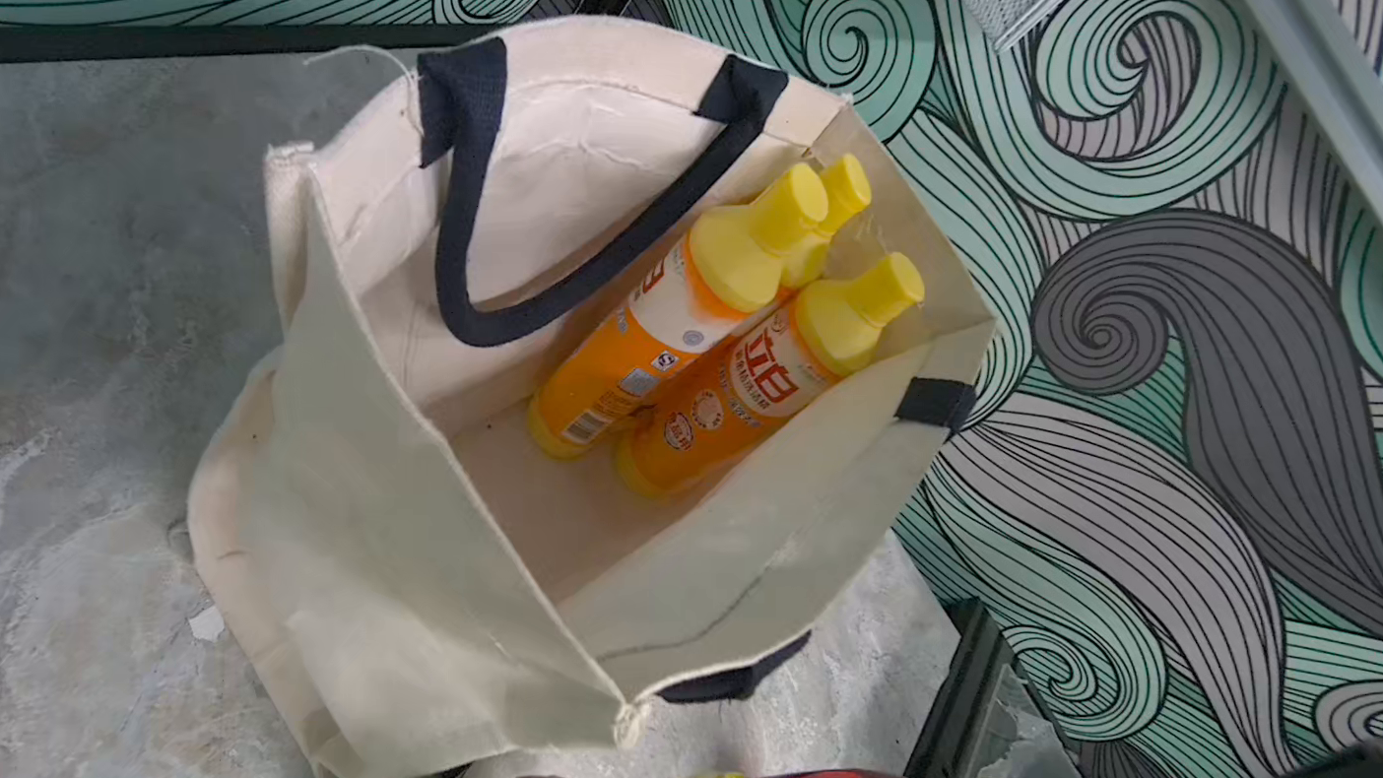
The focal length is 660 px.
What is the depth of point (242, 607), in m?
0.320
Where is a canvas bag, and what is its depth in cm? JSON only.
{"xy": [463, 605], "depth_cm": 16.7}
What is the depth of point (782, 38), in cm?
64.4
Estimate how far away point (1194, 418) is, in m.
0.562
